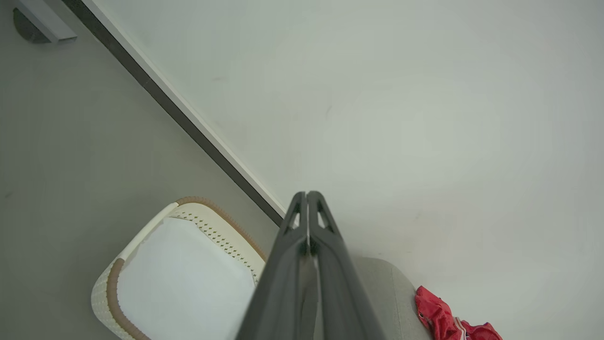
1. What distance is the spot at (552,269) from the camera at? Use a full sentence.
Along the camera's viewing axis, the spot at (552,269) is 76.1 centimetres out.
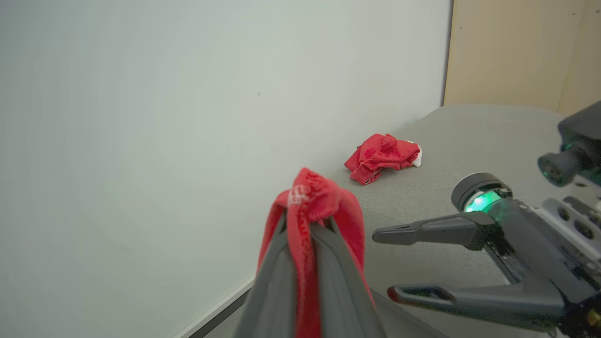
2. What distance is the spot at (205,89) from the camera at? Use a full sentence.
Along the camera's viewing axis, the spot at (205,89) is 51.9 centimetres out.
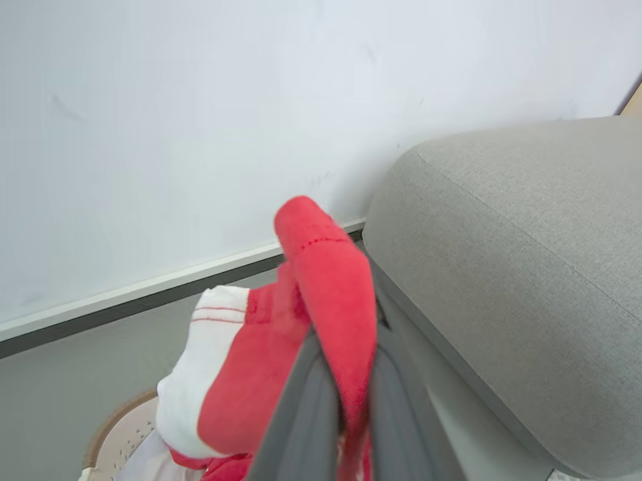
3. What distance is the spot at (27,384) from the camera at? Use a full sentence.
Along the camera's viewing axis, the spot at (27,384) is 50.5 centimetres out.
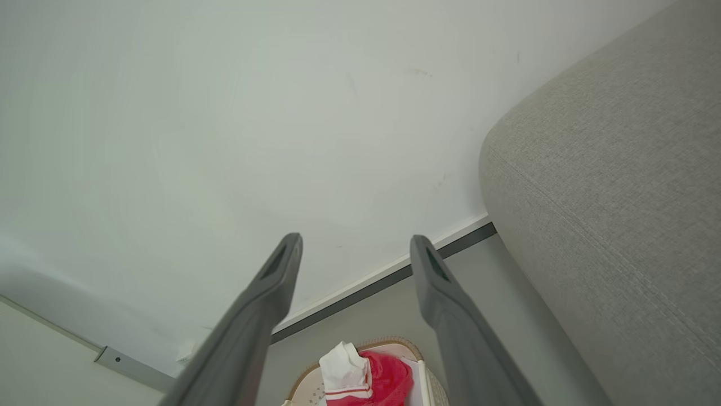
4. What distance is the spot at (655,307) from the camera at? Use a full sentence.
Along the camera's viewing axis, the spot at (655,307) is 16.8 centimetres out.
